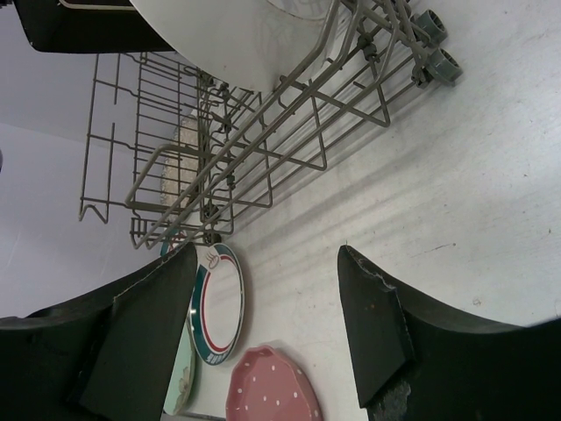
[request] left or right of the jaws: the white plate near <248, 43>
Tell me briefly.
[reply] Left, I think.
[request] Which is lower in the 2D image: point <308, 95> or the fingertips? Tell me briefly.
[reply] The fingertips are lower in the 2D image.
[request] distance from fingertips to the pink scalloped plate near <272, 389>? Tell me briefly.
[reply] 354 mm from the fingertips.
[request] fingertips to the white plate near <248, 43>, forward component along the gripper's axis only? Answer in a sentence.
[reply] The white plate near <248, 43> is 140 mm ahead.
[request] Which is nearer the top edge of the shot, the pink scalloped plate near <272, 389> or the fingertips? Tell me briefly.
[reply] The fingertips are nearer the top of the shot than the pink scalloped plate near <272, 389>.
